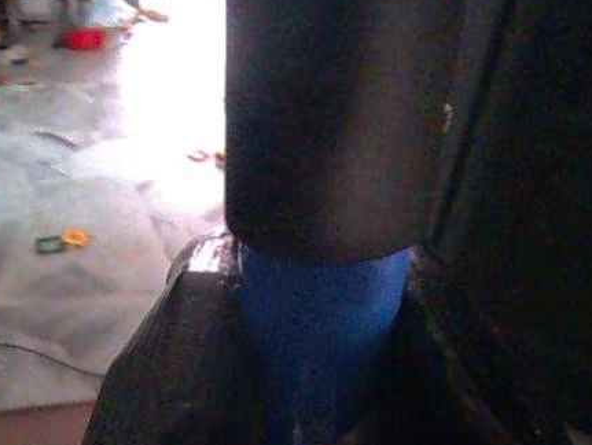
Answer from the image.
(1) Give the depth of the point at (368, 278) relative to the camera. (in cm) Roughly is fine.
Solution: 6 centimetres
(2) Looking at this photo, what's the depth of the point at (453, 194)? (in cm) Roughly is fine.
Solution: 108 centimetres
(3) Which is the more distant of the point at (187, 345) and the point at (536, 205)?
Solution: The point at (536, 205)
